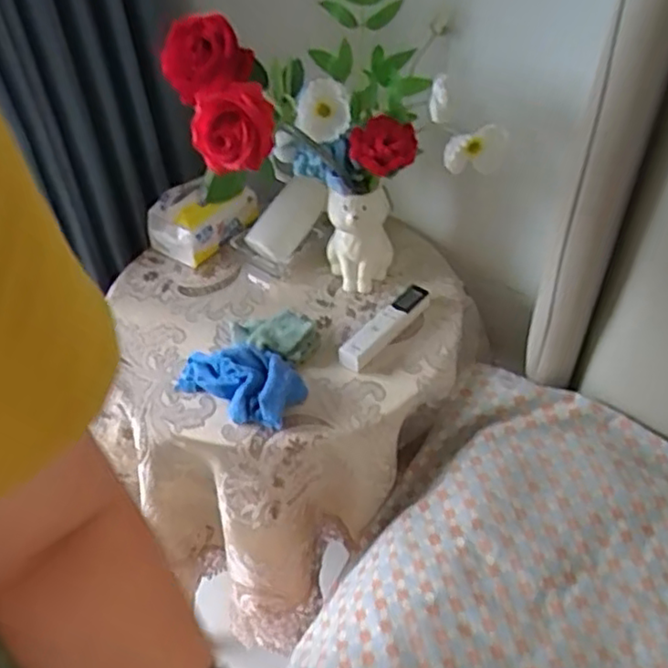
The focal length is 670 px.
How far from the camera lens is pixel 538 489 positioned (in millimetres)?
726

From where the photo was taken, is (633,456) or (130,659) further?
(633,456)

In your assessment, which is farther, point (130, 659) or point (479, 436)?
point (479, 436)

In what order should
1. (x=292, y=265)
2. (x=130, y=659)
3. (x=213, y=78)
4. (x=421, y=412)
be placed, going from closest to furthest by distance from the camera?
1. (x=130, y=659)
2. (x=213, y=78)
3. (x=421, y=412)
4. (x=292, y=265)

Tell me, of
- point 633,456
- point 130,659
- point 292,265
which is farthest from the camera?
point 292,265

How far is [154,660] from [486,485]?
1.580 feet

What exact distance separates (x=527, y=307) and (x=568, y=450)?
287 millimetres

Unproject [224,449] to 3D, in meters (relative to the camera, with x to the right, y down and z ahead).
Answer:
(-0.119, 0.126, 0.733)

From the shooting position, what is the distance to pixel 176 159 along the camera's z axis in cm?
99.6

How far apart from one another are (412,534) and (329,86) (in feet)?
1.59

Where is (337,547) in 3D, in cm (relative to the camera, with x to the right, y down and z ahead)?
(0.4, 29.8, 94.1)

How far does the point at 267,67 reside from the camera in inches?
21.76

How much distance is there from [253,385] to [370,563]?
9.18 inches

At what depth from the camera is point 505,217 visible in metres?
0.82

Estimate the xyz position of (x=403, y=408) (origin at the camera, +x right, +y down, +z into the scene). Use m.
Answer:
(0.078, 0.083, 0.754)

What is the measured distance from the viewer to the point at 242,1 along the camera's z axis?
920 mm

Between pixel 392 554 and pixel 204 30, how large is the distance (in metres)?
0.53

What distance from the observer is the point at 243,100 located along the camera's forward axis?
47.8 centimetres

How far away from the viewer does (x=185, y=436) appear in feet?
2.44

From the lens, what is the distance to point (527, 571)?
2.203ft

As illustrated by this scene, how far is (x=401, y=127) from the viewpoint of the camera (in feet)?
2.45

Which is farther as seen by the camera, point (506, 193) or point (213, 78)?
point (506, 193)

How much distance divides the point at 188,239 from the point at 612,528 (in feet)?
2.04
